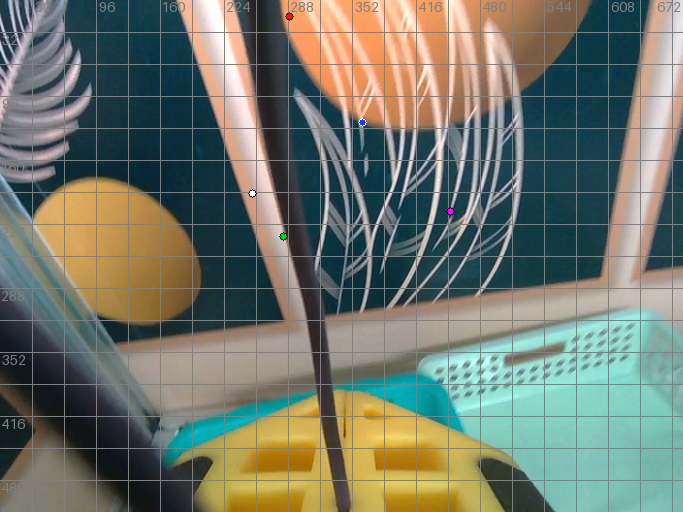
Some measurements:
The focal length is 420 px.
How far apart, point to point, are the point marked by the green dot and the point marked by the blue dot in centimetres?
~13.8 cm
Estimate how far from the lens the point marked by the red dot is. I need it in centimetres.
~31.9 cm
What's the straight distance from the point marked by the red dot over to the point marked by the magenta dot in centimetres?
~22.1 cm
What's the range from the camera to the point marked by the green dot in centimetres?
~42.8 cm
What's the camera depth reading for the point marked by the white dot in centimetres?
~40.1 cm
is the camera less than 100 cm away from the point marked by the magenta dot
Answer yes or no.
Yes
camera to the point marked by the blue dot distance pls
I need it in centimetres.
~36.3 cm
